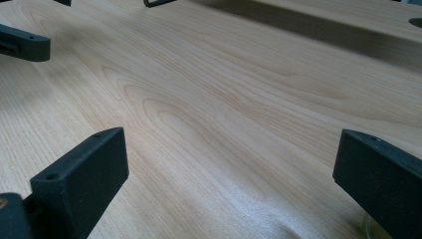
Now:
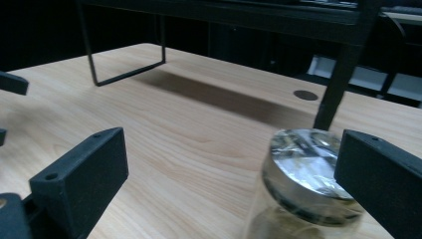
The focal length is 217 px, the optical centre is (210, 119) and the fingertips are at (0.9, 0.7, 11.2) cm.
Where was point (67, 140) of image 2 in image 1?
[116, 63]
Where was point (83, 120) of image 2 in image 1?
[134, 42]
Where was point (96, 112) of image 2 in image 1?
[148, 34]
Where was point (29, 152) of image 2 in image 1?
[76, 73]
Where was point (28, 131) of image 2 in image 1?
[75, 51]
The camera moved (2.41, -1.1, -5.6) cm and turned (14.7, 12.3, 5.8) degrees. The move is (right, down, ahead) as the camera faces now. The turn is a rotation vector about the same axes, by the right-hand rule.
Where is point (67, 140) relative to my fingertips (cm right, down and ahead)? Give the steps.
Match in image 1: (116, 63)
Lens distortion: small, but the shift is too small to rely on once the turn is undone
Estimated depth ~ 23.3 cm
Right of the camera ~ -15.6 cm
Down from the camera ~ 2.3 cm
From the fingertips = (right, down, depth) - fingertips = (-15.6, 2.3, 23.3) - (0.9, 0.7, 11.2) = (-16.5, 1.6, 12.1) cm
Between the fingers? no
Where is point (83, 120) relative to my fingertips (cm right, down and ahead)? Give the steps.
Match in image 1: (134, 42)
Lens distortion: small, but the shift is too small to rely on once the turn is undone
Estimated depth ~ 26.6 cm
Right of the camera ~ -15.8 cm
Down from the camera ~ 0.2 cm
From the fingertips = (right, down, depth) - fingertips = (-15.8, 0.2, 26.6) - (0.9, 0.7, 11.2) = (-16.7, -0.5, 15.4) cm
Between the fingers? no
